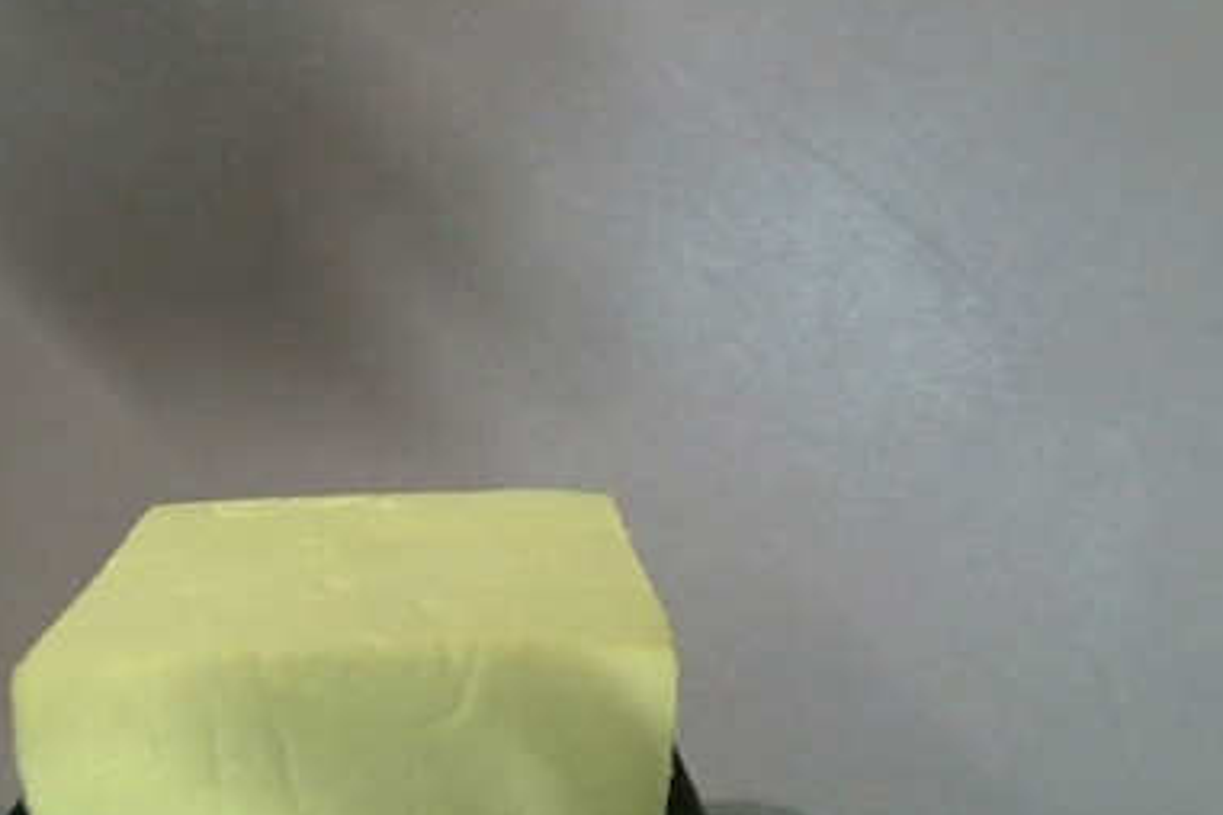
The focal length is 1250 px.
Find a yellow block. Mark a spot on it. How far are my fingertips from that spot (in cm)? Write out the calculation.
Where the fingertips would meet: at (378, 723), depth: about 16.4 cm
Yellow block: at (348, 739), depth: about 11.4 cm
Forward = object depth - fingertip depth = 11.4 - 16.4 = -5.0 cm
Right of the fingertips: about 0.1 cm
Down from the fingertips: about -1.7 cm
Distance = sqrt(forward^2 + right^2 + down^2) = sqrt((-5.0)^2 + 0.1^2 + (-1.7)^2) = 5.3 cm
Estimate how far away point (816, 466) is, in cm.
31.2
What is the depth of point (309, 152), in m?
0.304
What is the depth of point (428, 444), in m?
0.316
